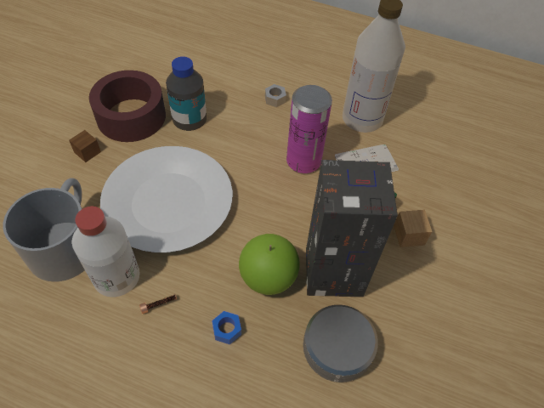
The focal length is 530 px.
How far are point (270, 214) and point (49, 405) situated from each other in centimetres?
35.7

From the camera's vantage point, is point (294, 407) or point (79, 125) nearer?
point (294, 407)

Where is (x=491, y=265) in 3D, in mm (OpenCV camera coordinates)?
(297, 83, 706)

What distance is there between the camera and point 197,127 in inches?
32.45

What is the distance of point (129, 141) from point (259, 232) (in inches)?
10.05

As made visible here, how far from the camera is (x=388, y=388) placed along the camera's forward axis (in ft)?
2.000

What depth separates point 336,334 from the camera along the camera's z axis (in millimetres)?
608

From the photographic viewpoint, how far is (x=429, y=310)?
66.6 cm

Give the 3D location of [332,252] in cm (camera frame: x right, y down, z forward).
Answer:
(6.7, 5.3, 57.8)

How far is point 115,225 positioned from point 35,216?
0.154 meters

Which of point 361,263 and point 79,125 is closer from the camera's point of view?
point 361,263

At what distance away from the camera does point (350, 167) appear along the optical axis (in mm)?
548

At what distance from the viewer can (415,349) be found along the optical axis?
25.06 inches

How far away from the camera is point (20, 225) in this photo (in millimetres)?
664

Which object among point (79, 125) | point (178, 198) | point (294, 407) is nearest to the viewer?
point (294, 407)

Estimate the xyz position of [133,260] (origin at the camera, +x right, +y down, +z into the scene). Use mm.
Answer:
(-169, 69, 642)

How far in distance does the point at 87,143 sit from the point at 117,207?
0.117 meters

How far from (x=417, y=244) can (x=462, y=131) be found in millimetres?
242

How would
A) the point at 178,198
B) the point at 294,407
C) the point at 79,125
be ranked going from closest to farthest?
the point at 294,407
the point at 178,198
the point at 79,125

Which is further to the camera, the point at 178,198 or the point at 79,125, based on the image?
the point at 79,125

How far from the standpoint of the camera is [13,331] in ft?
2.077

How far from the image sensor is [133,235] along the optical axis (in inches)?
27.54

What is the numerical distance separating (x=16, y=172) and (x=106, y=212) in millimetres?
167
